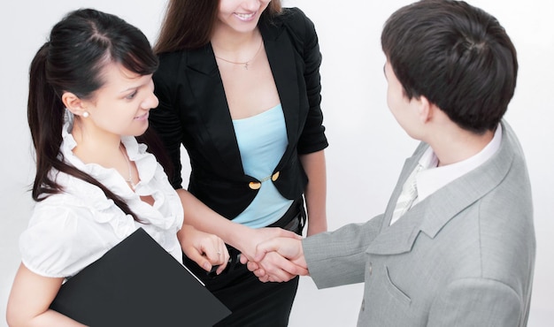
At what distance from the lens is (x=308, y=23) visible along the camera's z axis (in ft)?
6.82

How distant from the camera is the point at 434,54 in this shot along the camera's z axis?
4.00ft

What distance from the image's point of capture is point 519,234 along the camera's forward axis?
122 cm

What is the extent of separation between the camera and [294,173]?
6.96 ft

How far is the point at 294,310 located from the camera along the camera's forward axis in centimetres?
314

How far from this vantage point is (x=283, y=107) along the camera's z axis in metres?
1.98

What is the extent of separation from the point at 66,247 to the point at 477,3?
305 cm

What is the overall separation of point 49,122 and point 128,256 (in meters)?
0.35

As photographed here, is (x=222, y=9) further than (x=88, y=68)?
Yes

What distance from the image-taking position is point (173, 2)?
6.01 ft

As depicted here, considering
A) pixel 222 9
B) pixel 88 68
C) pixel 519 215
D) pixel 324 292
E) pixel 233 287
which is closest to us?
pixel 519 215

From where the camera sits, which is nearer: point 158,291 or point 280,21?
point 158,291

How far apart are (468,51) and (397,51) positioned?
0.42 feet

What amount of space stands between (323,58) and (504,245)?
269 centimetres

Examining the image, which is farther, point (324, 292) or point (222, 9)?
point (324, 292)

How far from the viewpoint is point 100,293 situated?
4.85 feet

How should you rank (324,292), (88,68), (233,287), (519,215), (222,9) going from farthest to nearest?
1. (324,292)
2. (233,287)
3. (222,9)
4. (88,68)
5. (519,215)

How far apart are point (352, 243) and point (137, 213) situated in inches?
22.8

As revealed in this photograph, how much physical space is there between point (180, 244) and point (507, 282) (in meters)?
0.96

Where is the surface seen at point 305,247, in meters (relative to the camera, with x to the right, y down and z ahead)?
(0.08, 0.23, 1.90)

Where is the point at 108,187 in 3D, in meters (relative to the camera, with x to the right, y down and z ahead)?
(-0.37, 0.05, 1.56)

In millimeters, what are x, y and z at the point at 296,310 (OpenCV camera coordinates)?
(89, 655, 3139)

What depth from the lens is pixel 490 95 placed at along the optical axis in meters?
1.22
